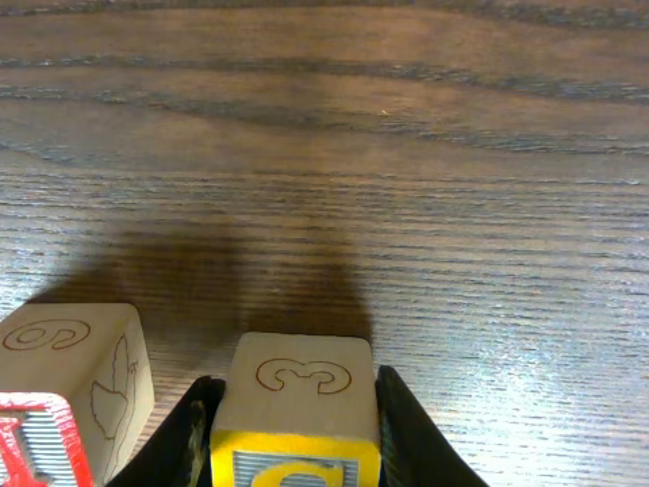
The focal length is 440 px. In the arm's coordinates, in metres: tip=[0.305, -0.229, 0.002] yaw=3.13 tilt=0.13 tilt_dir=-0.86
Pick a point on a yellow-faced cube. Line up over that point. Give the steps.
Yellow-faced cube: at (295, 424)
Spot straight below the gripper: (281, 399)
Gap right in the picture: about 0.004 m
Gap up in the picture: about 0.009 m (as if seen from straight overhead; perspective puts the point's pixel below the landing spot)
Picture right, in the arm's axes = (cos(yaw), sin(yaw)) = (cos(3.13), sin(3.13)) = (-1.000, 0.012)
Picture up, in the arm's axes = (-sin(yaw), cos(yaw)) = (-0.012, -1.000)
Move = gap right * picture right + gap up * picture up = 0.004 * (-1.000, 0.012) + 0.009 * (-0.012, -1.000) = (-0.004, -0.009) m
Target = tip + move = (0.305, -0.229) + (-0.004, -0.009) = (0.301, -0.238) m
Distance to move = sqrt((-0.004)^2 + (-0.009)^2) = 0.010 m
Lined up before moving (within 0.02 m)? 0.010 < 0.02, so yes
